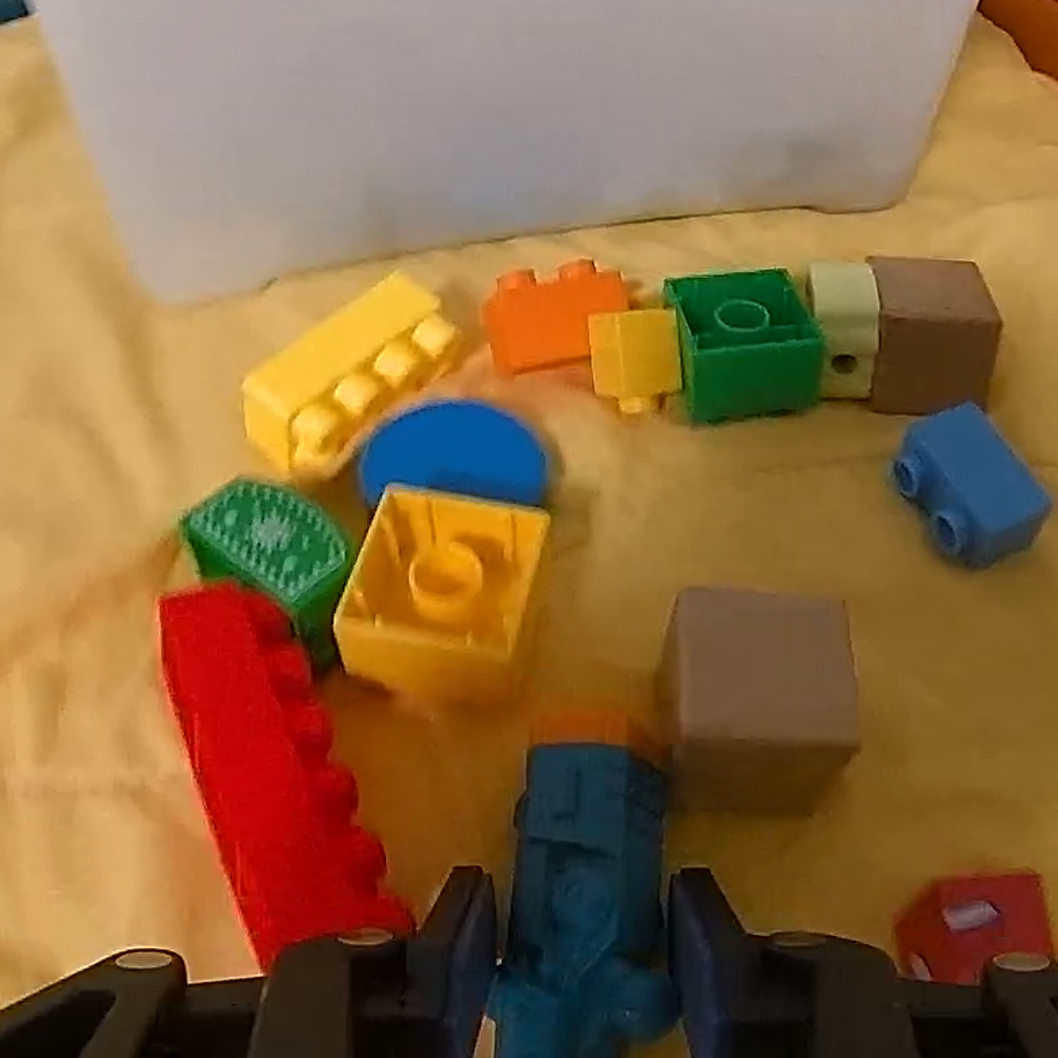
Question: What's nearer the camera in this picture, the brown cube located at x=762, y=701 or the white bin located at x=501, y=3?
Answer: the brown cube

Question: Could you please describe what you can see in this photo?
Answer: Toy building blocks in red, yellow, green, blue, orange and brown are scattered over a yellowish cloth, with a whitish plastic container behind them. At the bottom, the dark jaws of a gripper are on either side of a dark teal toy piece.

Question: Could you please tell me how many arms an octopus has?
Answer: An octopus has eight arms.

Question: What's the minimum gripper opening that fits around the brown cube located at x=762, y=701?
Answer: 0.031 meters

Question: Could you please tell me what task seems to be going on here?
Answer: The gripper seems to be picking up toy blocks, perhaps to put them in the container.

